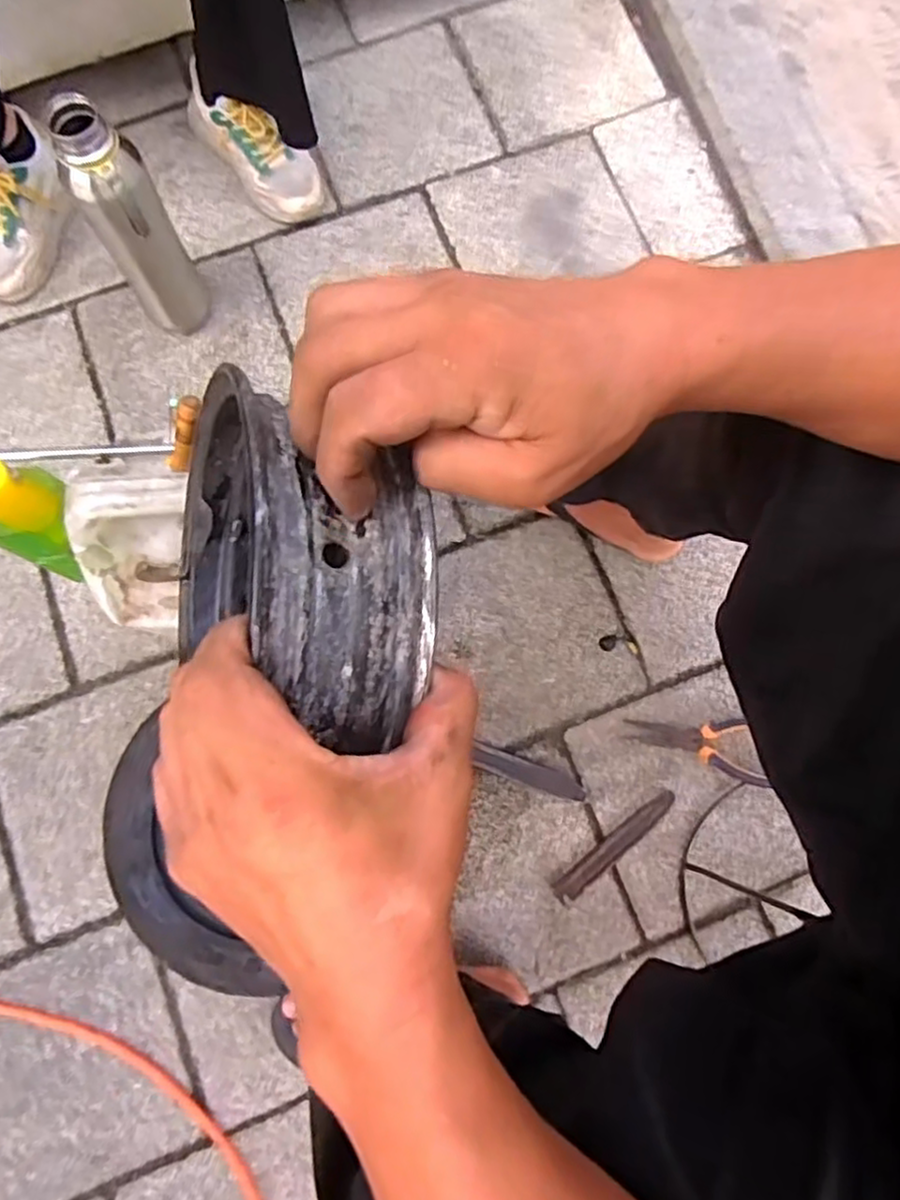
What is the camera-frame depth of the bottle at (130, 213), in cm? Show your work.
Edge pixels: (56, 94), (195, 333)
Physical size across the line of sight ≈ 31.2 cm
Size in pixels = √((195 − 56)² + (333 − 94)²) = 276 px
Focal length ≈ 700 px
Distance = focal length × physical size / size in pixels = 700 × 31.2 / 276 = 79.1 cm
